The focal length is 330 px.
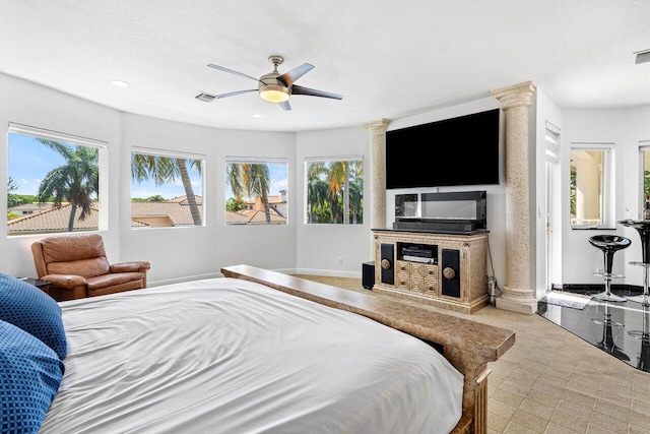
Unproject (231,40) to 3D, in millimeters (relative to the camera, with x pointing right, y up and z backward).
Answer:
(-766, 1440, -2729)

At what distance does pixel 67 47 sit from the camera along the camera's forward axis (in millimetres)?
2832

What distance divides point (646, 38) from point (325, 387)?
3.74 metres

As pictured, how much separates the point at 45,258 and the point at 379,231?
3.89 m

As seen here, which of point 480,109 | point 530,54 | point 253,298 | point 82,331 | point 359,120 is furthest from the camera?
point 359,120

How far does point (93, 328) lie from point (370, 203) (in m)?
4.63

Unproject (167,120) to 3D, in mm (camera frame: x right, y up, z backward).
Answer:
(-2425, 1481, -5141)

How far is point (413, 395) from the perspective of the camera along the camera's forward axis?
3.28ft

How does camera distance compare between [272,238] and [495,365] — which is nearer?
[495,365]

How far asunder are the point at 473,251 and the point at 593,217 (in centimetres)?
258

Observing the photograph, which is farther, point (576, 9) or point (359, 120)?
point (359, 120)

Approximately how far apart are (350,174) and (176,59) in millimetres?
3419

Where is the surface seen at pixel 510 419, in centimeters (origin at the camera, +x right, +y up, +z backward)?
(104, -114, -188)

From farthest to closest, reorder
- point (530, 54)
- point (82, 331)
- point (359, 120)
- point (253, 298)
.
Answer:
point (359, 120) > point (530, 54) > point (253, 298) > point (82, 331)

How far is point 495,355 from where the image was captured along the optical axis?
3.66 feet

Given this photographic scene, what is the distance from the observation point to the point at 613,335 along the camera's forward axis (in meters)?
3.05

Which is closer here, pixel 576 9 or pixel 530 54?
pixel 576 9

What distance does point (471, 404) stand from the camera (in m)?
1.24

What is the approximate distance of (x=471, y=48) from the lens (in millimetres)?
2887

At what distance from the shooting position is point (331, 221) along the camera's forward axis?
5984 millimetres

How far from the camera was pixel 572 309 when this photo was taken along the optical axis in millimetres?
3840

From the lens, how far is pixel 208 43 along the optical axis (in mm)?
2781

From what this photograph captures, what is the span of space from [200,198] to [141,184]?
35.5 inches
